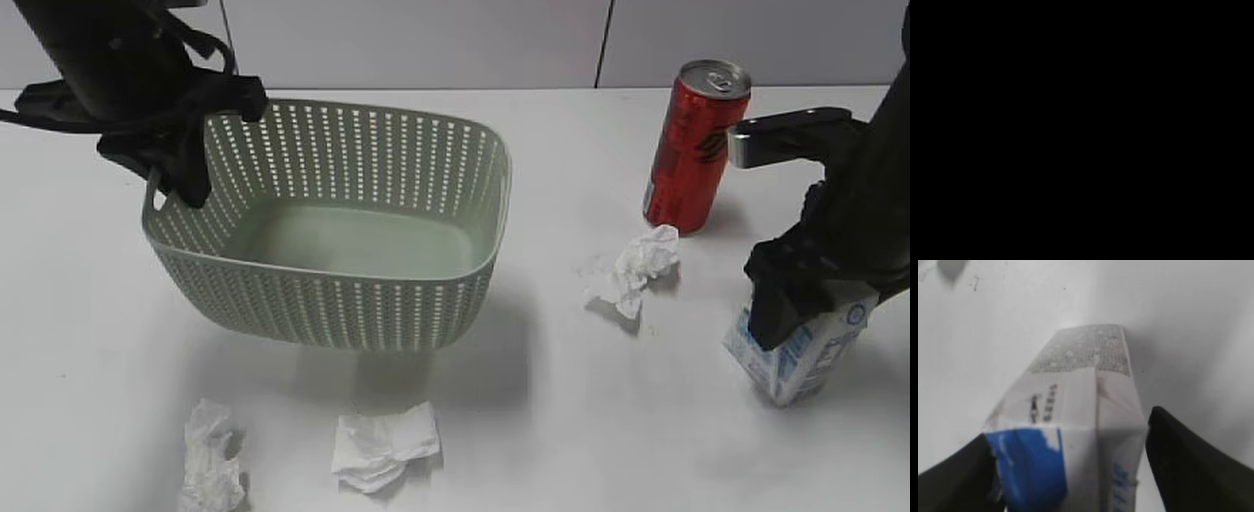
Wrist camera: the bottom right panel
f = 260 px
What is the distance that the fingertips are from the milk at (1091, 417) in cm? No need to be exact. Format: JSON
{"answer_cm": 7}
